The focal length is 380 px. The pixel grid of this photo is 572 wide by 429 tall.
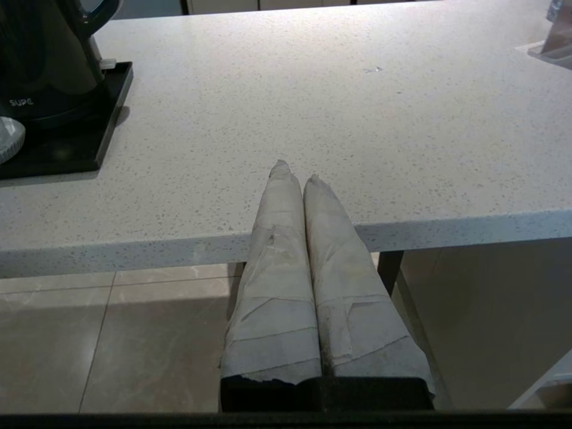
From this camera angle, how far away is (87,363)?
44.76 inches

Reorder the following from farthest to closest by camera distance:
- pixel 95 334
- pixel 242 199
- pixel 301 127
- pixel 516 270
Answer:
pixel 95 334
pixel 516 270
pixel 301 127
pixel 242 199

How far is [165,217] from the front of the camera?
331 mm

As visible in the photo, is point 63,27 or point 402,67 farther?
point 402,67

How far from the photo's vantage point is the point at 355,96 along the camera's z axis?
0.48 m

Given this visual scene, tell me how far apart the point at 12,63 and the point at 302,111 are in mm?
315

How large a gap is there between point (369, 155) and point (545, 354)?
49.4 cm

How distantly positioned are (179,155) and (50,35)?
18.4 cm

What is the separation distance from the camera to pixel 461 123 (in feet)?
1.41

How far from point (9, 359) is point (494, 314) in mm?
1348

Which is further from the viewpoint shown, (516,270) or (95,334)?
(95,334)

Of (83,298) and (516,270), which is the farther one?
(83,298)

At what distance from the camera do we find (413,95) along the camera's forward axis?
47.6 cm

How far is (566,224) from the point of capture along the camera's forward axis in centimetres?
34.6

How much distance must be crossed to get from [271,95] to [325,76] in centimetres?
8.7

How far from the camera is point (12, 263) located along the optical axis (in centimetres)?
31.7

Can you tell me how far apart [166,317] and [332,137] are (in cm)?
104.0

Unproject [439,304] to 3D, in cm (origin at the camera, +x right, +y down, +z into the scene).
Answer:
(40.8, 24.0, 103.7)

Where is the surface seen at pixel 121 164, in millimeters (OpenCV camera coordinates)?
(-172, -52, 389)

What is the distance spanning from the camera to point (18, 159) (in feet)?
1.29

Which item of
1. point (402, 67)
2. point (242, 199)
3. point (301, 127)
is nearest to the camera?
point (242, 199)

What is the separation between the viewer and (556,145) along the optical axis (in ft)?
1.31

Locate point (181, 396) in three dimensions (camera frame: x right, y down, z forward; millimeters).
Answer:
(-302, 522, 1077)
